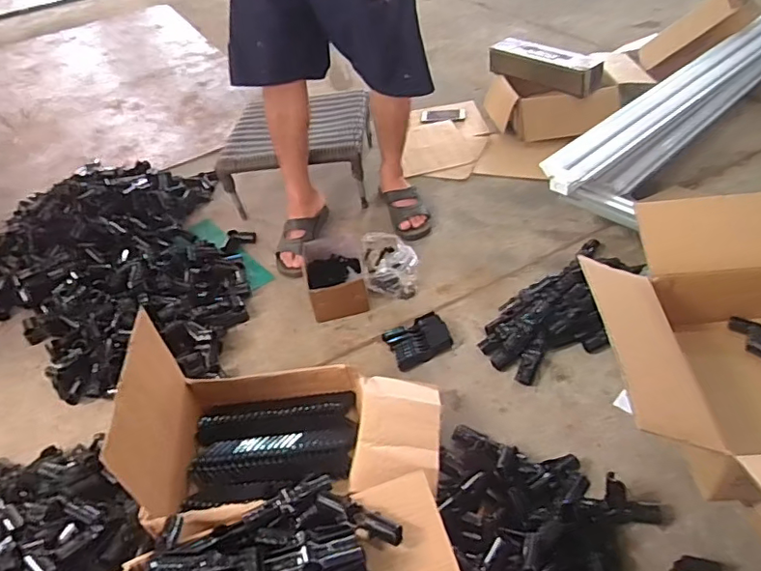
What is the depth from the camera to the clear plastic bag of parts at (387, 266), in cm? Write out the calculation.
Opposite edges: (390, 234), (390, 297)
True span across the view ≈ 15.9 cm
Span in pixels = 297 − 234 = 63 px
Focal length ≈ 550 px
Distance = focal length × true span ÷ span in pixels = 550 × 15.9 ÷ 63 = 138.8 cm
